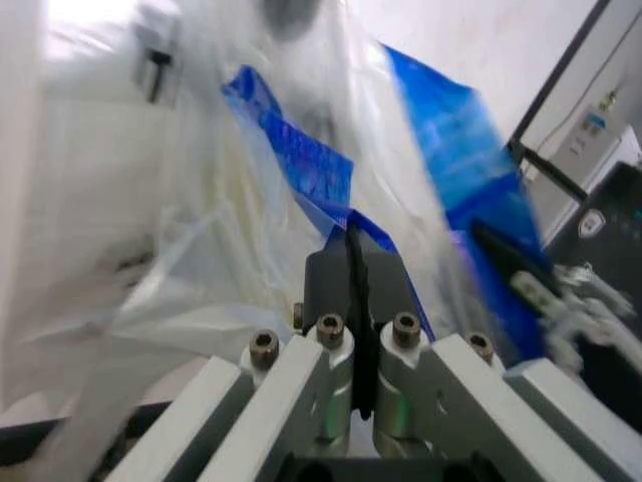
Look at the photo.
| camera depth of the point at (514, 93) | 54.3 centimetres |
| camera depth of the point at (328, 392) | 8.2 centimetres |
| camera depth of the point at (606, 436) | 6.0 centimetres |
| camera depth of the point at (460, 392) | 6.6 centimetres |
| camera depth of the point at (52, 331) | 26.3 centimetres |
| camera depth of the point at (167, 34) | 22.1 centimetres |
